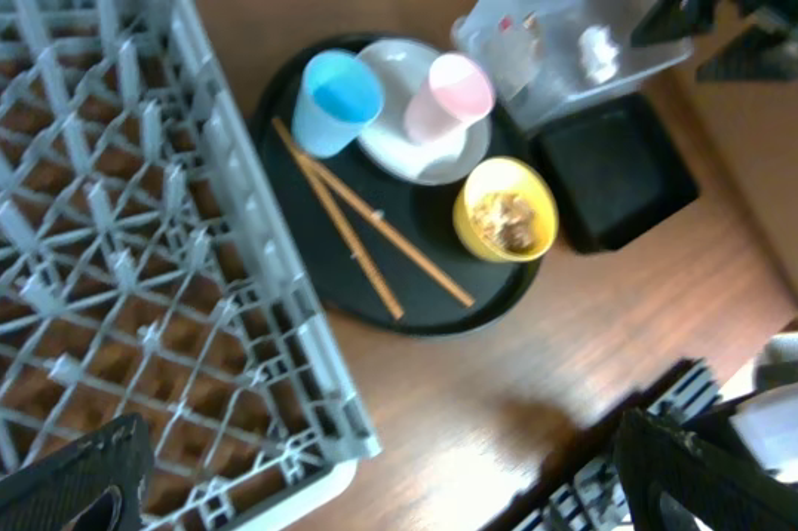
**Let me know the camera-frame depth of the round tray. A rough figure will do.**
535 mm

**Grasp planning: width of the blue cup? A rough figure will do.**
96 mm

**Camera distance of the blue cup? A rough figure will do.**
459 mm

